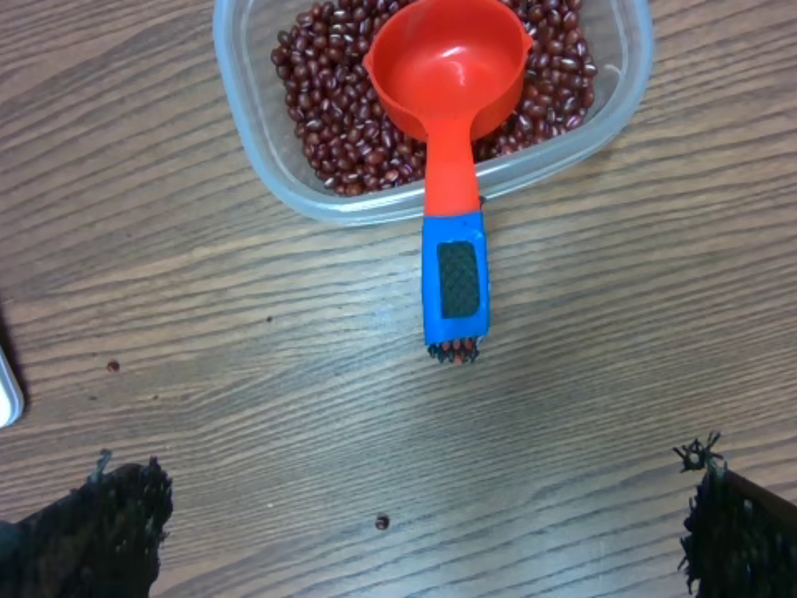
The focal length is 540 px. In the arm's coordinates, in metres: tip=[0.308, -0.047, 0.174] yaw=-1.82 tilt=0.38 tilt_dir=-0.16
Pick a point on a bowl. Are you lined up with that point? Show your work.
Bowl: pixel (298, 191)
Where the gripper would land: (451, 347)
Gap right in the image ≈ -0.057 m
Gap up in the image ≈ 0.069 m
Image right, in the arm's axes = (cos(yaw), sin(yaw)) = (cos(-1.82), sin(-1.82)) = (-0.247, -0.969)
Image up, in the arm's axes = (-sin(yaw), cos(yaw)) = (0.969, -0.247)
Move = gap right × image right + gap up × image up = -0.057 × (-0.247, -0.969) + 0.069 × (0.969, -0.247) = (0.081, 0.038) m
Goal = tip + move = (0.308, -0.047) + (0.081, 0.038) = (0.389, -0.009) m
Length of the move = √(0.081² + 0.038²) = 0.089 m
Lined up (within 0.02 m)? 0.089 ≥ 0.02, so no
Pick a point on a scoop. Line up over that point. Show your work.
Scoop: pixel (449, 50)
Where the gripper would land: (451, 347)
Gap right in the image ≈ -0.001 m
Gap up in the image ≈ 0.137 m
Image right, in the arm's axes = (cos(yaw), sin(yaw)) = (cos(-1.82), sin(-1.82)) = (-0.247, -0.969)
Image up, in the arm's axes = (-sin(yaw), cos(yaw)) = (0.969, -0.247)
Move = gap right × image right + gap up × image up = -0.001 × (-0.247, -0.969) + 0.137 × (0.969, -0.247) = (0.133, -0.033) m
Goal = tip + move = (0.308, -0.047) + (0.133, -0.033) = (0.441, -0.080) m
Length of the move = √(0.133² + (-0.033)²) = 0.137 m
Lined up already (within 0.02 m)? 0.137 ≥ 0.02, so no
